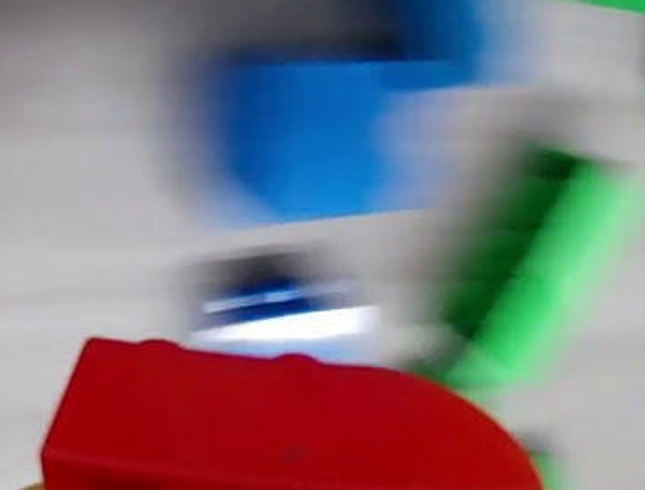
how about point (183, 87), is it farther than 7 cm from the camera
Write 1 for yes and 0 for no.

1

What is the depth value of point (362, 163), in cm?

15.3 cm

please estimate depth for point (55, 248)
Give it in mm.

162 mm

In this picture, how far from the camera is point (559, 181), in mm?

199 mm

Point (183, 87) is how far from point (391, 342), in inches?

3.7 in

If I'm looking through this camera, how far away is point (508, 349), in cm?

19.1 cm

